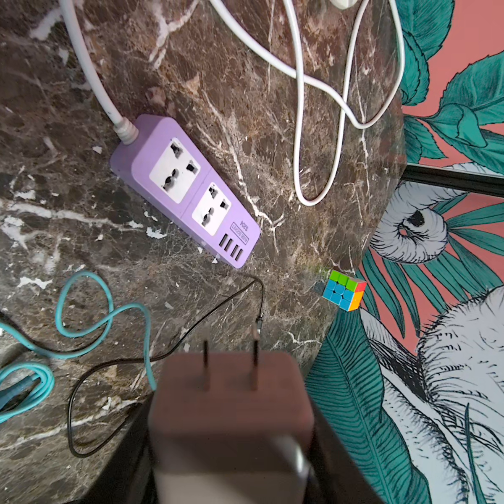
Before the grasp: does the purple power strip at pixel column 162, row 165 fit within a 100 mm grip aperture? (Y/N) Y.
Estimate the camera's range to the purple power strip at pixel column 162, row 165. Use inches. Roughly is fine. 8
